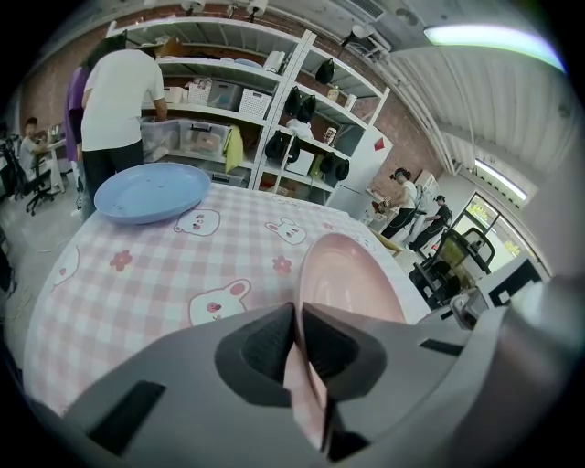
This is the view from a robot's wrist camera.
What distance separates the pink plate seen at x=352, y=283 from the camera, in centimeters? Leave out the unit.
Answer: 18.1
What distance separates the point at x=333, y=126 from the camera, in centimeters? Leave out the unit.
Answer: 161.8
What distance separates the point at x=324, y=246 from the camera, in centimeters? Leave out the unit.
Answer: 17.4
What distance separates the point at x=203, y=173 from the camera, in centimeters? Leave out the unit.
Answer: 29.1
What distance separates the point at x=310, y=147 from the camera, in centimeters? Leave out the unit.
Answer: 143.8
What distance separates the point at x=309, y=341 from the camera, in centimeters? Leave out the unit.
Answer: 8.8
